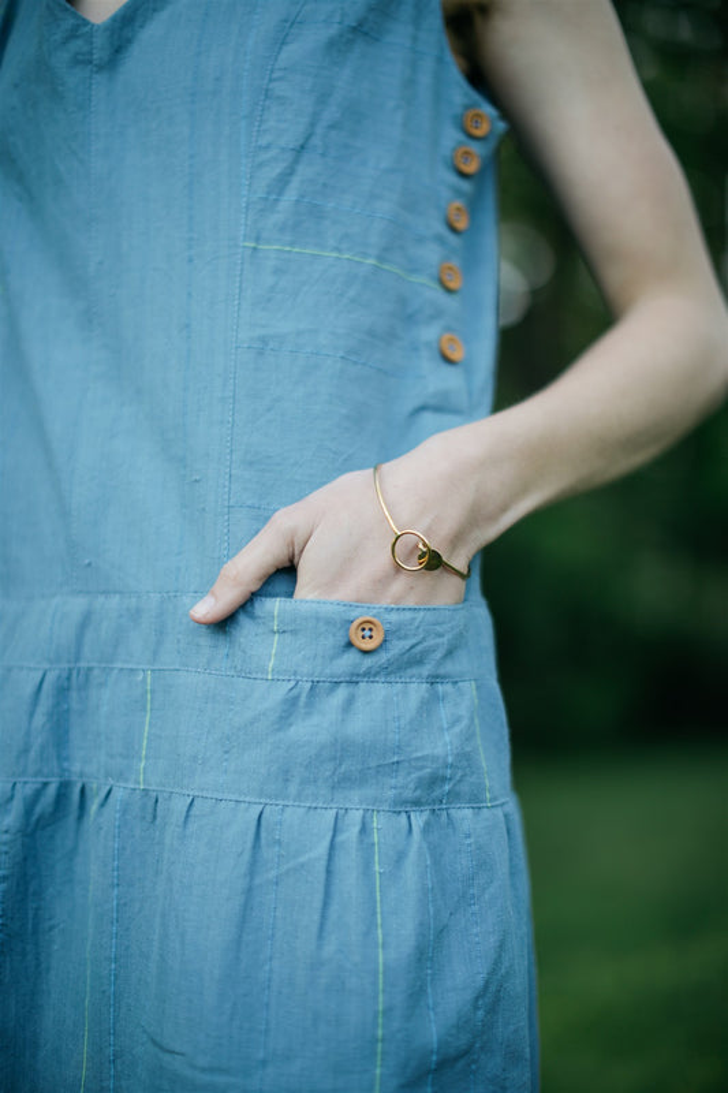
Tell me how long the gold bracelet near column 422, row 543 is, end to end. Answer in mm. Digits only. 62
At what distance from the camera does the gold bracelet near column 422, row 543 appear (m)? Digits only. 0.606
